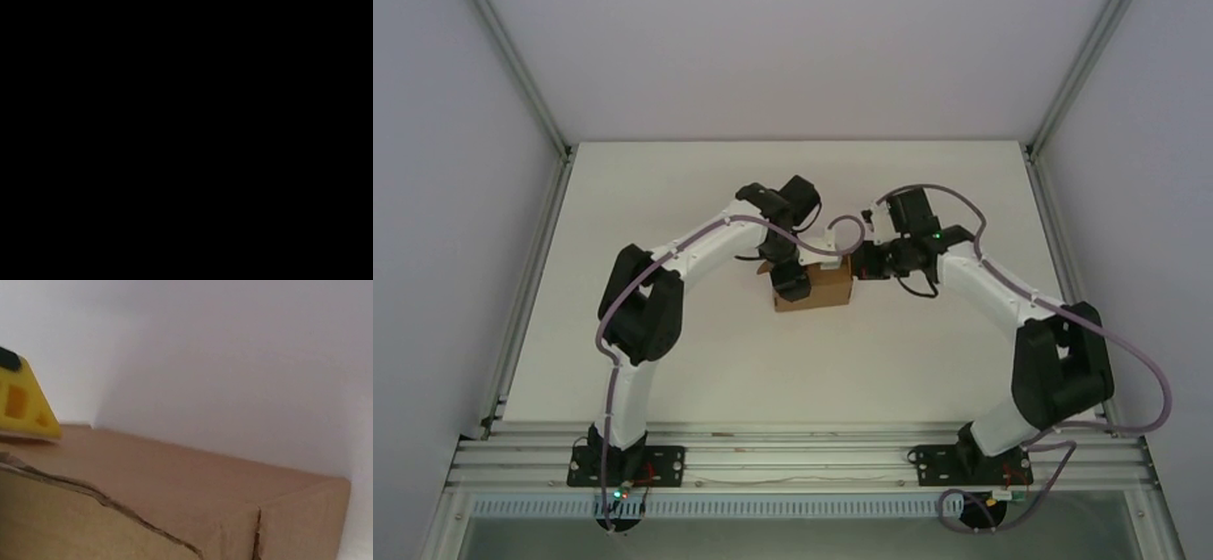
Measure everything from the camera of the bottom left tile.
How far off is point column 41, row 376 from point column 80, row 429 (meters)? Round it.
0.07 m
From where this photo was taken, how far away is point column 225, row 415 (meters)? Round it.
0.22 m
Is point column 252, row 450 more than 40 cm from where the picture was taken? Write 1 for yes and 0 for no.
0
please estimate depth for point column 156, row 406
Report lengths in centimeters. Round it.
25 cm
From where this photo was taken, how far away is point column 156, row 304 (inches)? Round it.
10 in
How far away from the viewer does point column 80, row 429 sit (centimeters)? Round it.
25 cm
